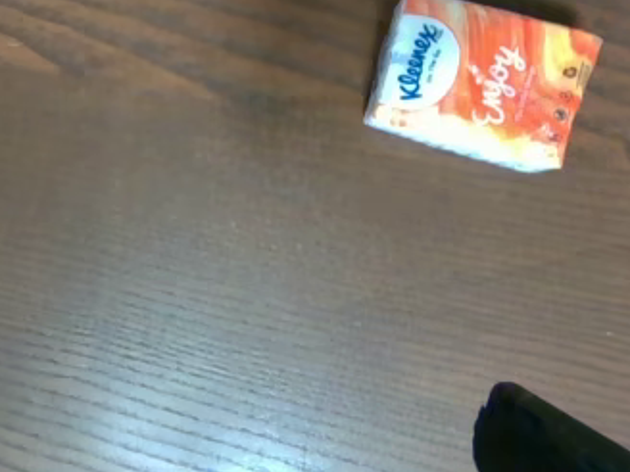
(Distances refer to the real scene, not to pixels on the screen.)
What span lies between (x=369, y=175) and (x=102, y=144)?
0.117 meters

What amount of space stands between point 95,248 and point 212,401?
0.085 metres

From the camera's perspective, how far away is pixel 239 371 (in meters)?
0.274

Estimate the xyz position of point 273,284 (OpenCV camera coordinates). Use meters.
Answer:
(-0.019, 0.021, 0.273)

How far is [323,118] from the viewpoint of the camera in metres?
0.269

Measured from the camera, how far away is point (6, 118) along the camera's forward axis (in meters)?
0.261

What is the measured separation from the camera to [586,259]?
0.917ft

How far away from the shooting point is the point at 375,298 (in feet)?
0.904

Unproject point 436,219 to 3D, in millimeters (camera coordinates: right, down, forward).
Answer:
(50, -7, 275)

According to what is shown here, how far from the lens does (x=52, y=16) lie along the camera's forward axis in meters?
0.259

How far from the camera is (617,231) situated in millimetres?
279

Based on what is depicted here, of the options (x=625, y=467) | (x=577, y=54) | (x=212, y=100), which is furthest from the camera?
(x=212, y=100)

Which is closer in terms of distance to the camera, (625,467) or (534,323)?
(625,467)

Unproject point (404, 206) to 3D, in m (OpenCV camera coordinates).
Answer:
(0.036, -0.013, 0.274)

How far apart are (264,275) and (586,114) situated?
0.491 ft

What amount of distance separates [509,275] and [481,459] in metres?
0.184

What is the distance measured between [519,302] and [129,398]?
172 mm

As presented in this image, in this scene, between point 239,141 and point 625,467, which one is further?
point 239,141

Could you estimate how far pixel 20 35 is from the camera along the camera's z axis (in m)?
0.259

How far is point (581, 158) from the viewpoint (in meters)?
0.277

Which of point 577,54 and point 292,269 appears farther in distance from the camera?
point 292,269

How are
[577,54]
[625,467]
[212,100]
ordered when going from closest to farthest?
[625,467]
[577,54]
[212,100]

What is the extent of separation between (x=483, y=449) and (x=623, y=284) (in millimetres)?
205
